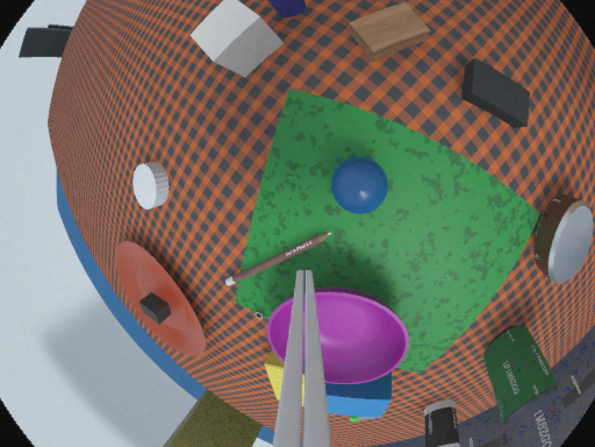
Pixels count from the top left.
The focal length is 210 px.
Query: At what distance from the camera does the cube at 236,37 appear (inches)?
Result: 4.2 inches.
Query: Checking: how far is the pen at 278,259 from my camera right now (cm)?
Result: 19.4 centimetres.
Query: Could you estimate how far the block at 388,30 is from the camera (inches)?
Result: 3.9 inches.
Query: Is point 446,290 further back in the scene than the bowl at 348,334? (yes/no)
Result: No.
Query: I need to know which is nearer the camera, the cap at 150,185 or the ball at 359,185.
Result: The ball.
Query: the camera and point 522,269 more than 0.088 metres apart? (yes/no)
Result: Yes.
